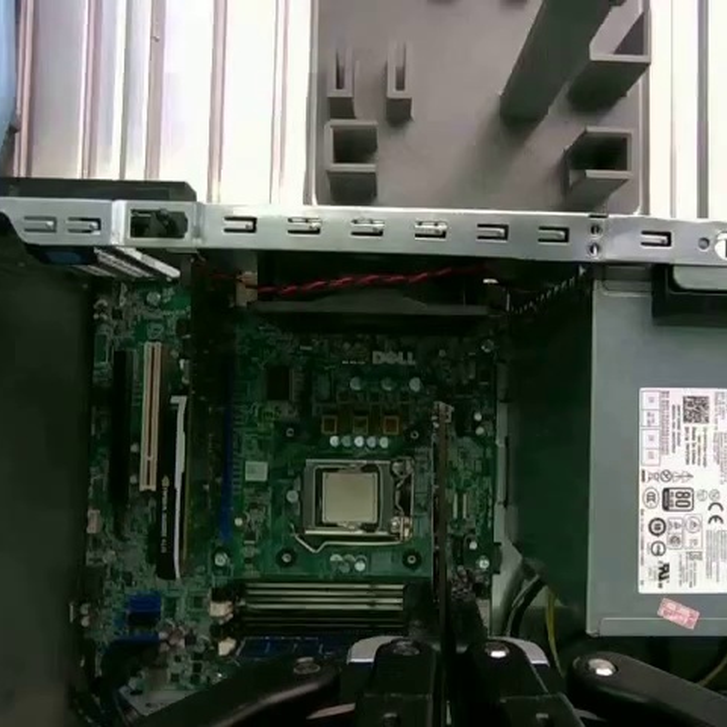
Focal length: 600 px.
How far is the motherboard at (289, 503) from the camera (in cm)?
35.7
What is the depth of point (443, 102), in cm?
37.8
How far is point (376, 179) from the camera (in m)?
0.375
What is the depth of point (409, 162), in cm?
37.7
